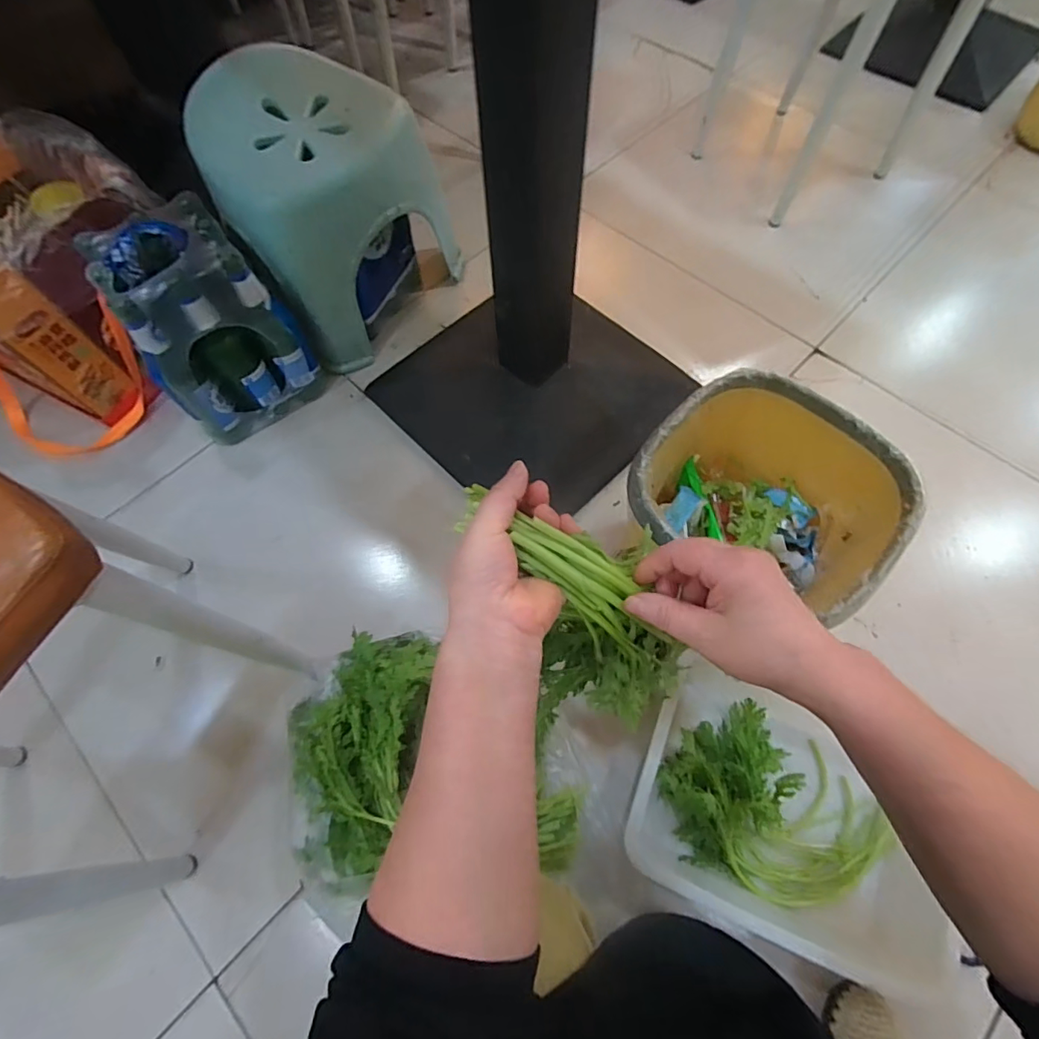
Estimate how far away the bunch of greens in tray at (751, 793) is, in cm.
58.2
